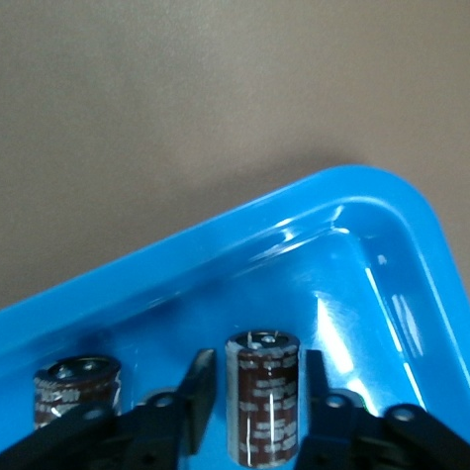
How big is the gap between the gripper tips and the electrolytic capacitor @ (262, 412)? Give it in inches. 1.1 inches.
